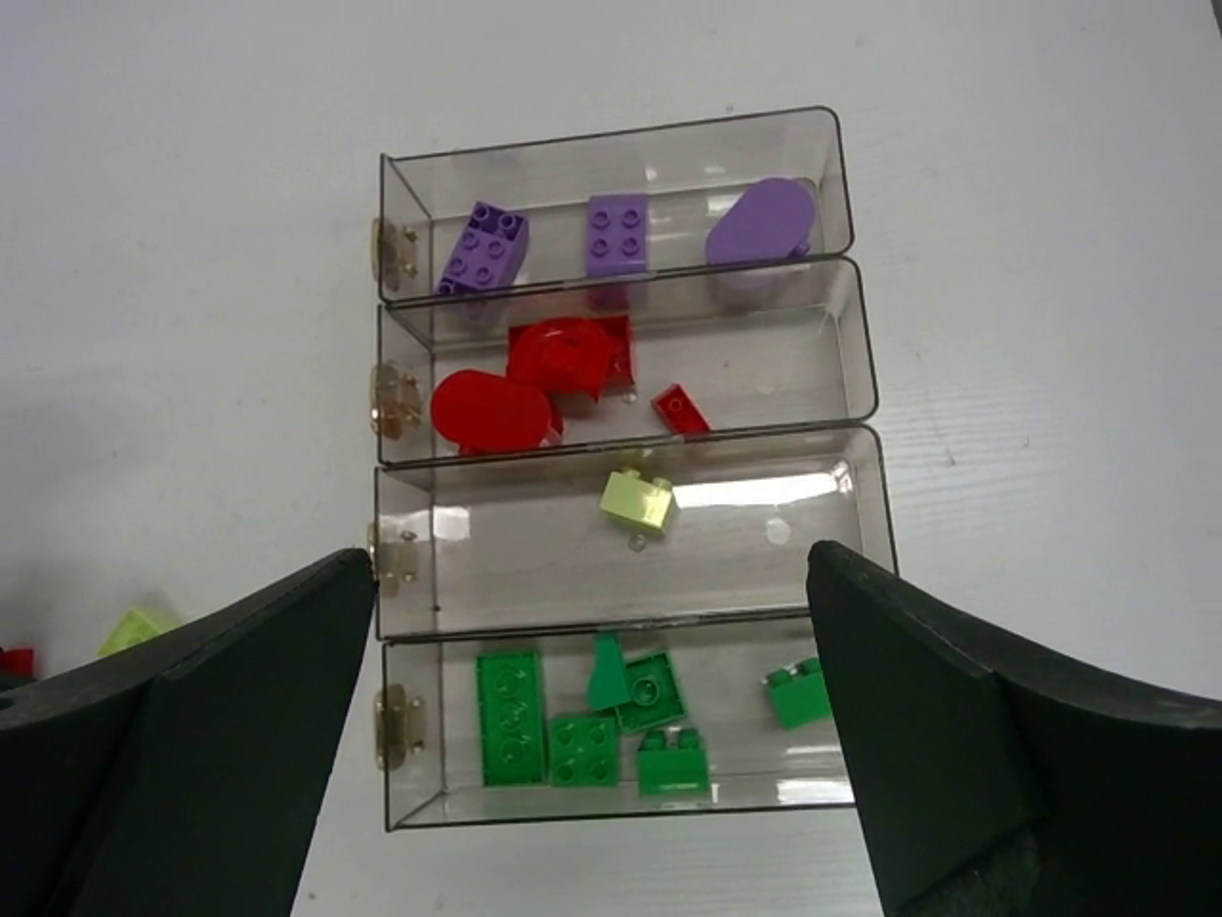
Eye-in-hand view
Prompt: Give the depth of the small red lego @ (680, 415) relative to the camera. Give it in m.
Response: 0.384 m

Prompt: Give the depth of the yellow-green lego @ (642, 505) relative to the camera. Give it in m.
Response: 0.356 m

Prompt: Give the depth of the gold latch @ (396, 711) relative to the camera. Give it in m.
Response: 0.337 m

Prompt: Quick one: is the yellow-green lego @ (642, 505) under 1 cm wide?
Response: No

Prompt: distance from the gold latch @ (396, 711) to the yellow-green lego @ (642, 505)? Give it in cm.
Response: 14.5 cm

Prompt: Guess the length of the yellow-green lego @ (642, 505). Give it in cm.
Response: 3.4 cm

